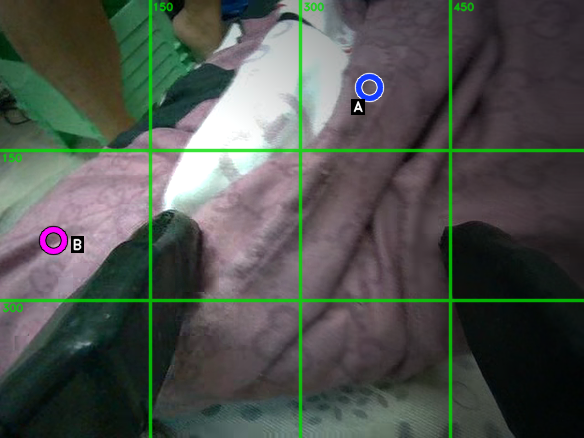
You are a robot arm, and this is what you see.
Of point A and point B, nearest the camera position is point A.
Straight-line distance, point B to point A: 12.3 cm.
